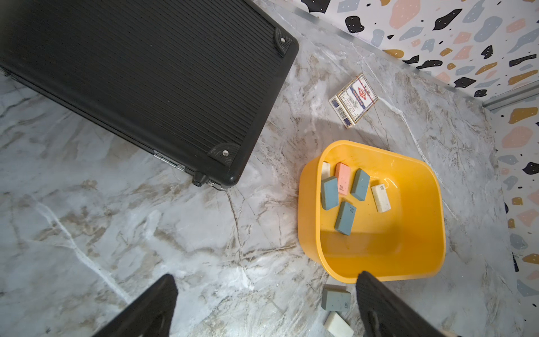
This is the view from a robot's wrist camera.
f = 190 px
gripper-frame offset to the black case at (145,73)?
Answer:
Left: 0.112 m, up: 0.087 m and forward: 0.135 m
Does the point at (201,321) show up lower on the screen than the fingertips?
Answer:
Yep
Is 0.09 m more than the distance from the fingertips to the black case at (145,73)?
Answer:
Nope
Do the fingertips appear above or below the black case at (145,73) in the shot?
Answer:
Below
